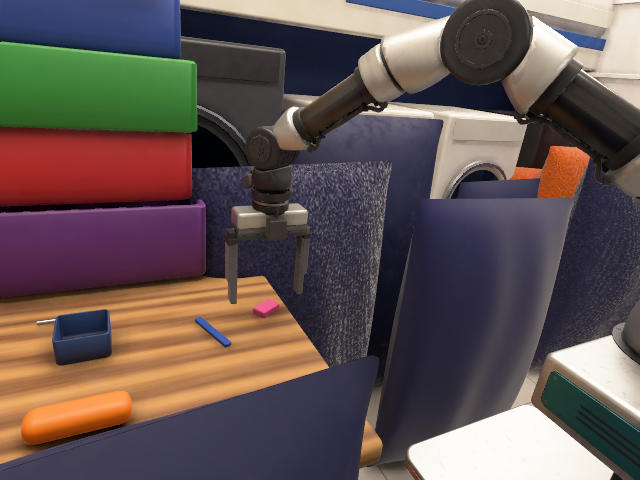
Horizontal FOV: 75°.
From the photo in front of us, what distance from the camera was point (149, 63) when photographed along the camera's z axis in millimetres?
742

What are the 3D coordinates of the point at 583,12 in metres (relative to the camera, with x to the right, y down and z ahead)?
(1.872, -1.616, 2.974)

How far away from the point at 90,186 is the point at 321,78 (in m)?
2.72

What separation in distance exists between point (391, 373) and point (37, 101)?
1.13m

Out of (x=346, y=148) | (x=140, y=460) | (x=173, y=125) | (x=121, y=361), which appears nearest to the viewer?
(x=140, y=460)

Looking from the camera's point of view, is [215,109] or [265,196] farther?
[215,109]

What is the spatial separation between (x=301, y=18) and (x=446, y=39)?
1.93 metres

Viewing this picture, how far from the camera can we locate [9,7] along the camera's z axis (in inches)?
26.48

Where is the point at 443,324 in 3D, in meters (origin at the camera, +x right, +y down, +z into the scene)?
(0.348, 0.238, 1.180)

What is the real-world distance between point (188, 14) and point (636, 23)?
10.219 ft

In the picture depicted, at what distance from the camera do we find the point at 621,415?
429mm

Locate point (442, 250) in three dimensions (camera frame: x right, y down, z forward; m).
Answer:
(0.329, 0.028, 1.125)

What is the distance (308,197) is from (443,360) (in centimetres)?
63.3

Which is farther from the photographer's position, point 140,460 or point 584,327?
point 584,327

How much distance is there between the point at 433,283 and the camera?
114.8cm

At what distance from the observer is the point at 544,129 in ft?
9.99

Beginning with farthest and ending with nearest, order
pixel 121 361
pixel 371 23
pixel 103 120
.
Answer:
pixel 371 23 > pixel 103 120 > pixel 121 361

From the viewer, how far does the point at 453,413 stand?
1.30 meters

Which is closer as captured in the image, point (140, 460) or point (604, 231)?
point (140, 460)

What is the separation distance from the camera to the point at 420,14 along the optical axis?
243.8 cm

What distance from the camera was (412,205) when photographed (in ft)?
4.66

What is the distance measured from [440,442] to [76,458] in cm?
72.0

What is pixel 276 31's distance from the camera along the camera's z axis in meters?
2.95
